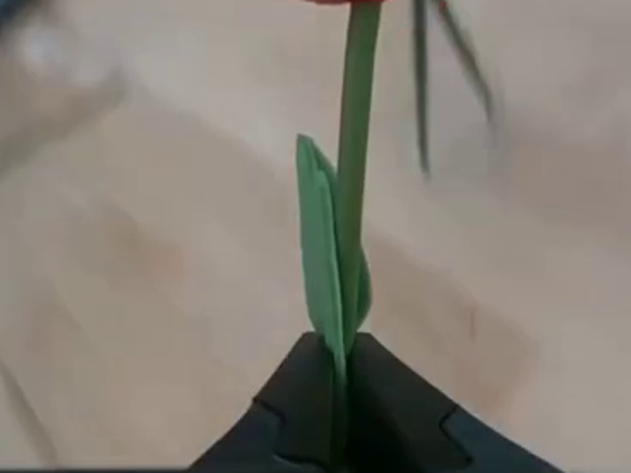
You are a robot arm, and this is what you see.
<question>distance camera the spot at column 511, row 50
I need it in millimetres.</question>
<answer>It's 298 mm away.</answer>
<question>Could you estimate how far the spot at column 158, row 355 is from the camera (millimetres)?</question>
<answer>277 mm from the camera.</answer>
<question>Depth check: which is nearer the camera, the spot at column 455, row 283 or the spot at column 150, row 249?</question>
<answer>The nearer one is the spot at column 455, row 283.</answer>
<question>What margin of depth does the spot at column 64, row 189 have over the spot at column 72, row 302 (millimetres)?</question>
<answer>Roughly 54 mm farther from the camera.</answer>
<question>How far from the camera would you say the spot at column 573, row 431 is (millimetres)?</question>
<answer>Approximately 201 mm.</answer>
